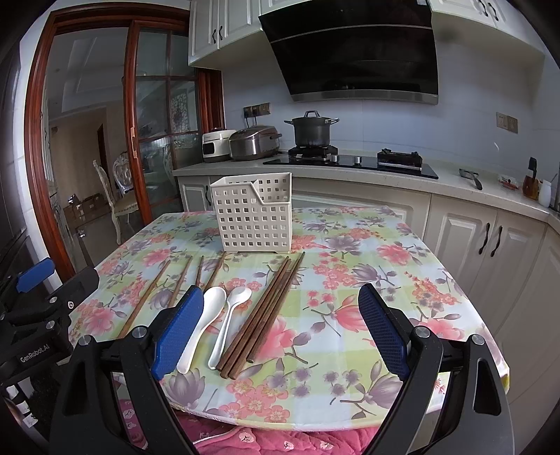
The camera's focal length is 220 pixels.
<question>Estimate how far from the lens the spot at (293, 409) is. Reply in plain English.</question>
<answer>The estimated depth of the spot at (293, 409) from the camera is 16.0 centimetres.</answer>
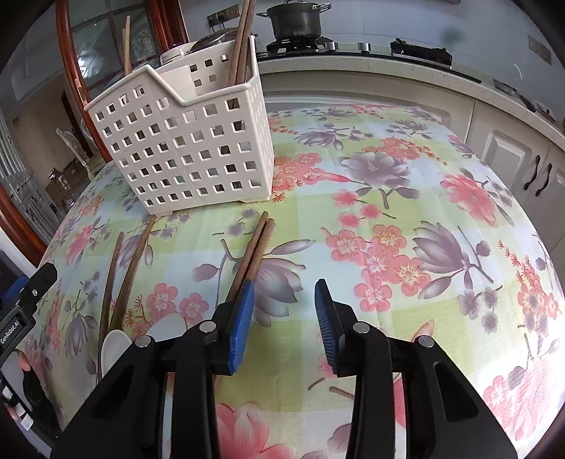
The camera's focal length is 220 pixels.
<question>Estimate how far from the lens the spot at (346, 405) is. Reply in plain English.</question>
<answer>The estimated depth of the spot at (346, 405) from the camera is 8.8 centimetres.</answer>
